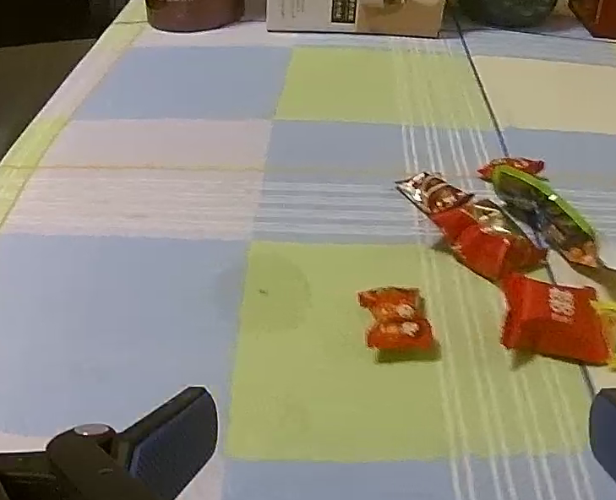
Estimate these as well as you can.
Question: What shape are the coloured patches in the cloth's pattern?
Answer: Squares and rectangles

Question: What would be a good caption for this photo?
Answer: Small packets, most of them red, lie scattered in front of a robot gripper.

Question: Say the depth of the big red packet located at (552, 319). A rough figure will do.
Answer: 29 centimeters

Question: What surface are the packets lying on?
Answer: They are on a table covered with a blue, green and white checked tablecloth.

